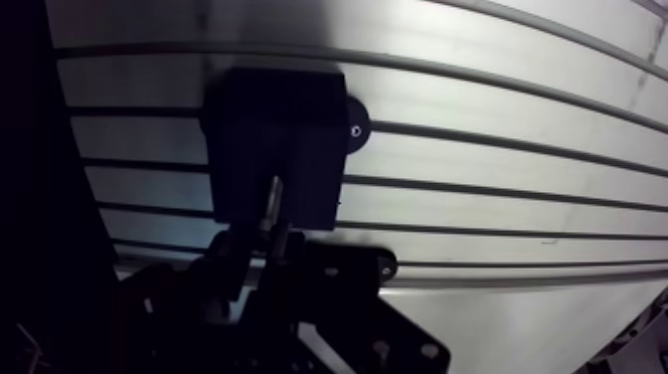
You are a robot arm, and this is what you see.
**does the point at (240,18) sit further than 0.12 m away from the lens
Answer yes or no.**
yes

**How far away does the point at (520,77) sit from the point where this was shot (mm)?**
239 mm

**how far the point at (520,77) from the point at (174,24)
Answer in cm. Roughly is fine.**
24 cm

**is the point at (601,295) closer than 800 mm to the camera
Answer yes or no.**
yes

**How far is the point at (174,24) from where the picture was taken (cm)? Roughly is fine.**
21 cm

